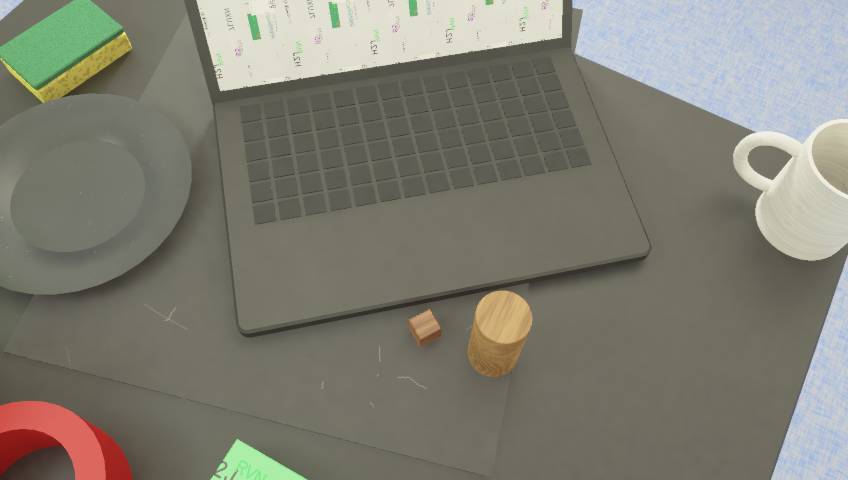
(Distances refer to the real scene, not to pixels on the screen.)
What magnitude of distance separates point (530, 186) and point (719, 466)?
0.23 metres

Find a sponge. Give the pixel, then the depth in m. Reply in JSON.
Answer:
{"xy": [65, 49], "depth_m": 0.599}

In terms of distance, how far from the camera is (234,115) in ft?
1.93

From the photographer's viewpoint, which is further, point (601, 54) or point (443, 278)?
point (601, 54)

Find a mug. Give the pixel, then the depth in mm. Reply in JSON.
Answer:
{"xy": [801, 192], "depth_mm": 505}

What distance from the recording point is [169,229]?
53.5cm

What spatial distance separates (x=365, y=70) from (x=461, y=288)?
20.7cm

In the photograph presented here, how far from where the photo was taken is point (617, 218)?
1.801ft

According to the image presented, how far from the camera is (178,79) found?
0.62m

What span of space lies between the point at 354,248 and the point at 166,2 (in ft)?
1.03

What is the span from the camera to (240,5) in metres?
0.55

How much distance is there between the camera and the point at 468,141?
1.897ft

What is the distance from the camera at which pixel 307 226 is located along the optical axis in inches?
21.30

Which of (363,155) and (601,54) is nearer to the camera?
(363,155)

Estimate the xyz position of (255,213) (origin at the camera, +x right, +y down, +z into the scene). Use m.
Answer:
(-0.126, -0.020, 0.544)

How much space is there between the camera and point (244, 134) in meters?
0.58

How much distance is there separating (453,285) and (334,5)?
0.24 m

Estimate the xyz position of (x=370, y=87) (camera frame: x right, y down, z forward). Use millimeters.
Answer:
(-44, -126, 601)

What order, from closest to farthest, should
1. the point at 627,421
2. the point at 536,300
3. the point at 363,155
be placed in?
1. the point at 627,421
2. the point at 536,300
3. the point at 363,155
